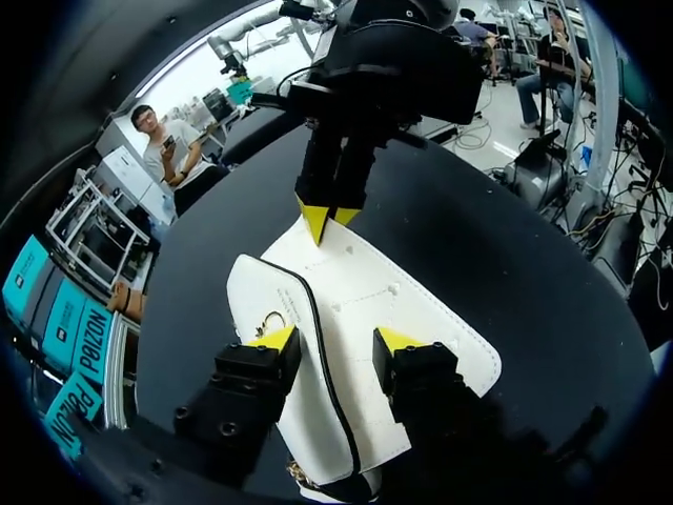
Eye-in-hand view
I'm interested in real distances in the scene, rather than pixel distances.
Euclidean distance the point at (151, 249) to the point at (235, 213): 362.4 cm
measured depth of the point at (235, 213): 40.3 cm
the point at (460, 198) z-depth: 21.0 cm
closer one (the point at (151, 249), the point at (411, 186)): the point at (411, 186)
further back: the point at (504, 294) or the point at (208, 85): the point at (208, 85)
